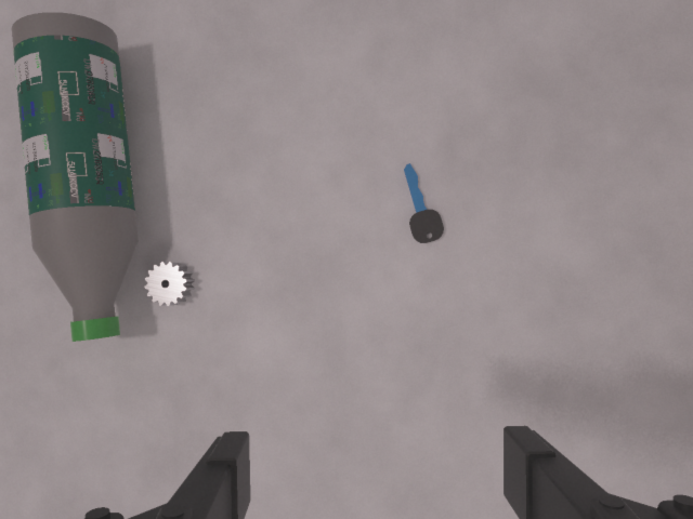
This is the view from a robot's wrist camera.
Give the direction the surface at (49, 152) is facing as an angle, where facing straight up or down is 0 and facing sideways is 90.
roughly 3°
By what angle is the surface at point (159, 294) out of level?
roughly 0°
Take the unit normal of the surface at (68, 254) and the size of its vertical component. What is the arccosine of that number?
roughly 27°
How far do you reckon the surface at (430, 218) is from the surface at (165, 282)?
roughly 19.3 cm
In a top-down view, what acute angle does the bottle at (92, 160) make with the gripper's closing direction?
roughly 84°
